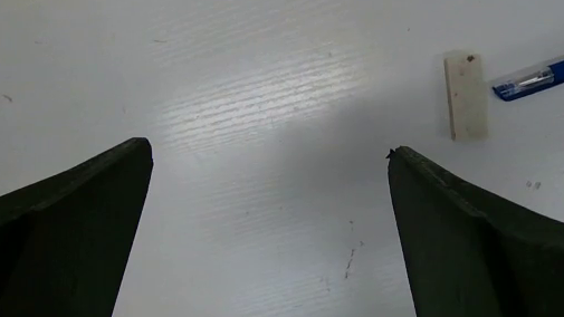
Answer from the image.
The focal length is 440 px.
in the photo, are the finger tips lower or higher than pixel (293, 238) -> The finger tips are higher in the photo.
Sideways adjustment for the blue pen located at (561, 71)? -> Roughly 17.8cm to the right for the blue pen located at (561, 71).
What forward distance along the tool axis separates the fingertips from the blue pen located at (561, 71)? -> 10.8cm.
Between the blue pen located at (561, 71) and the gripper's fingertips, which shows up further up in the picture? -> The blue pen located at (561, 71) is further up in the picture.
